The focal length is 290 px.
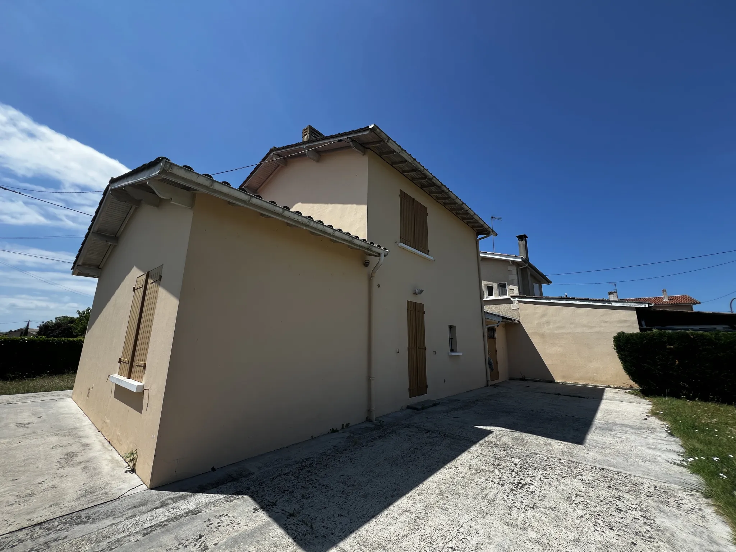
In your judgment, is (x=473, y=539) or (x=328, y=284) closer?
(x=473, y=539)

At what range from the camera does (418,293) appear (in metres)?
7.27

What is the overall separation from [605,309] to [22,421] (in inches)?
654

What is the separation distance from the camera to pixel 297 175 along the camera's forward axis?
26.4ft

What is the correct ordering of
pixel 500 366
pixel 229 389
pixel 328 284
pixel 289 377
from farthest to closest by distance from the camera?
pixel 500 366
pixel 328 284
pixel 289 377
pixel 229 389

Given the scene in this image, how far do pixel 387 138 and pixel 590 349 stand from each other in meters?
11.4

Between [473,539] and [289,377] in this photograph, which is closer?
[473,539]

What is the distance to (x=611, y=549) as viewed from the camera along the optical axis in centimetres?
207

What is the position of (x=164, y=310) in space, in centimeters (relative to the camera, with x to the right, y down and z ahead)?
(-247, 42, 352)

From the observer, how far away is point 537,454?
395 cm

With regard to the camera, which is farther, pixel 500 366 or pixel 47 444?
pixel 500 366

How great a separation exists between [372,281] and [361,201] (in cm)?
178

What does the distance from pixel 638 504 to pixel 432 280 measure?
5.77 metres

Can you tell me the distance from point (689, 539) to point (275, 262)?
4827 mm

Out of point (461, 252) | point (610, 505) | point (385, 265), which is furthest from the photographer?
point (461, 252)

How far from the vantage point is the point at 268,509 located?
2.58 metres

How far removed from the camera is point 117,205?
5.55m

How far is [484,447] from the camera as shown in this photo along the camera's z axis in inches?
165

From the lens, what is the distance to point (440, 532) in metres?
2.26

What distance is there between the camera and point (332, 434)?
4719 millimetres

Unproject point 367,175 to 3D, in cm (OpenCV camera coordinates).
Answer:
(-2, -220, 635)

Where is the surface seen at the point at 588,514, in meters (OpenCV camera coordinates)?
(1.91, 2.07, 2.51)

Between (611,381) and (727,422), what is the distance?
6.27m
